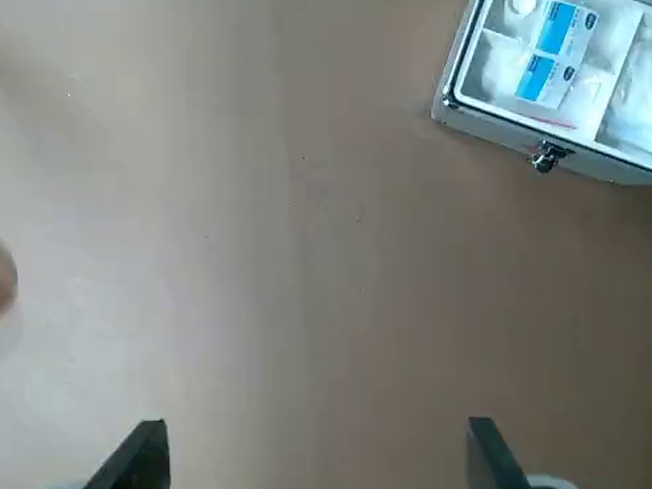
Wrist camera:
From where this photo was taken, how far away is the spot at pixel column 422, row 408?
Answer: Roughly 63.7 cm from the viewpoint.
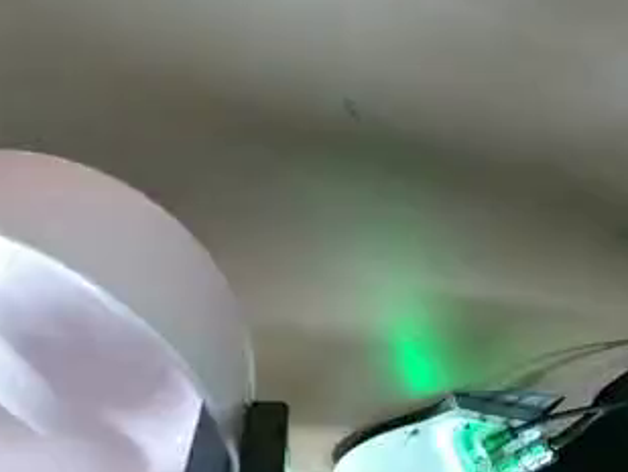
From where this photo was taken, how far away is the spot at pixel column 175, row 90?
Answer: Roughly 37.8 cm from the viewpoint.
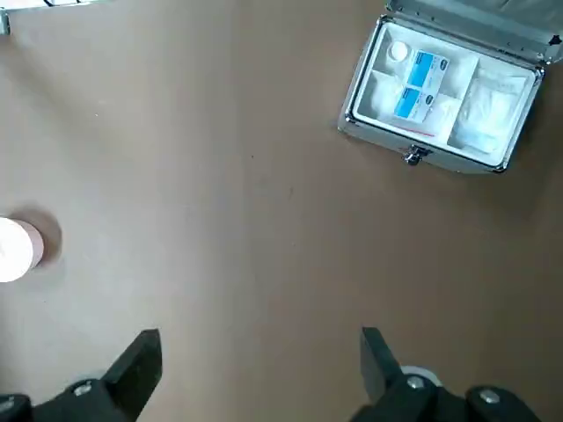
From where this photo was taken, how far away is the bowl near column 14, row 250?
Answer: Roughly 63.9 cm from the viewpoint.
